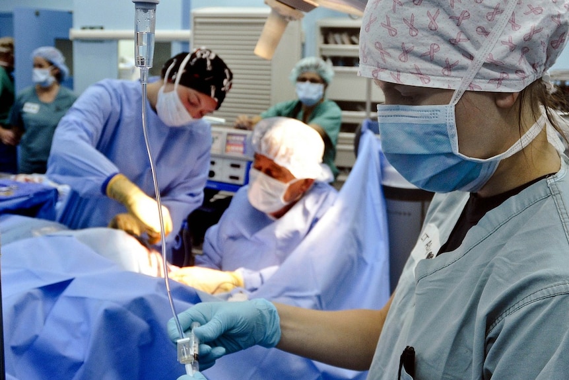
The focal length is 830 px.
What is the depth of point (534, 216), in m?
1.134
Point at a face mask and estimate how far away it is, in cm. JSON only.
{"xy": [435, 148], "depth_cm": 117.9}
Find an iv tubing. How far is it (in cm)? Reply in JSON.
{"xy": [158, 194], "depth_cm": 117.4}
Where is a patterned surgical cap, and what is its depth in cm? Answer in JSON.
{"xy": [201, 73], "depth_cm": 208.6}
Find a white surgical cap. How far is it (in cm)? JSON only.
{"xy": [292, 147], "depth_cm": 212.5}
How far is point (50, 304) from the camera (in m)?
1.508
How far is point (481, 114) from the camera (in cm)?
115.5
